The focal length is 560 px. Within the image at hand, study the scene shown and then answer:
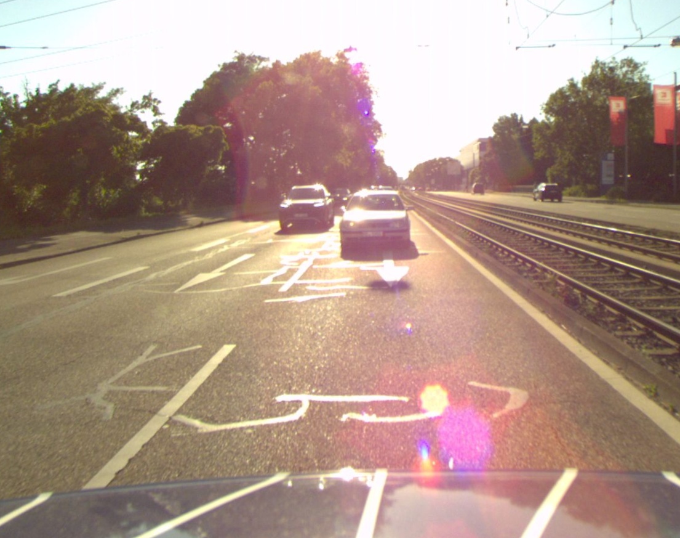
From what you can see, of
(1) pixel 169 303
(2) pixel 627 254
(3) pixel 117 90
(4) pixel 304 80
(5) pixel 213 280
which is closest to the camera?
(1) pixel 169 303

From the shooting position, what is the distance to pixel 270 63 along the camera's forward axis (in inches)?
2445

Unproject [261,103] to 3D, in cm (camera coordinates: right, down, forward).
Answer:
(-710, -1528, 5058)

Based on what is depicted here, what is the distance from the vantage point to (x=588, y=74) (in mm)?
58560

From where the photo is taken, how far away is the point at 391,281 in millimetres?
9611

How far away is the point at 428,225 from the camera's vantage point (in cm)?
2157

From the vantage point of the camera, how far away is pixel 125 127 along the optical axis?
2255 centimetres

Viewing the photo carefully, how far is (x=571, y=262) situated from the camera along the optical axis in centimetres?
1214

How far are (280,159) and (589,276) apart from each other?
42.8 meters

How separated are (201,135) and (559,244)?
72.1ft

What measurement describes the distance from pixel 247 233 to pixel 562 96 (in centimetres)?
4953

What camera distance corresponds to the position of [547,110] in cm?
5734

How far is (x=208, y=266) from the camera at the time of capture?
12628 mm

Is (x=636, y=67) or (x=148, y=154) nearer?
(x=148, y=154)

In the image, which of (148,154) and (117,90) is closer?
(148,154)

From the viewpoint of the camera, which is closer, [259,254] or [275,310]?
[275,310]

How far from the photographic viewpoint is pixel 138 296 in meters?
9.33

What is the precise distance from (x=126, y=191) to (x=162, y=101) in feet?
17.0

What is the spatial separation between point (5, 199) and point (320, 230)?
1423cm

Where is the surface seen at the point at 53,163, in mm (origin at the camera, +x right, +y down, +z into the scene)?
(-10788, -4094, 21842)

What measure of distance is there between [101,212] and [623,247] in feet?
83.4

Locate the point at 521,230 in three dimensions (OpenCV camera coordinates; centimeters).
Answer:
(657, -138, 1967)

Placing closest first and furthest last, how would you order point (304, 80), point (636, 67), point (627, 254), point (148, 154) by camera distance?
point (627, 254), point (148, 154), point (304, 80), point (636, 67)
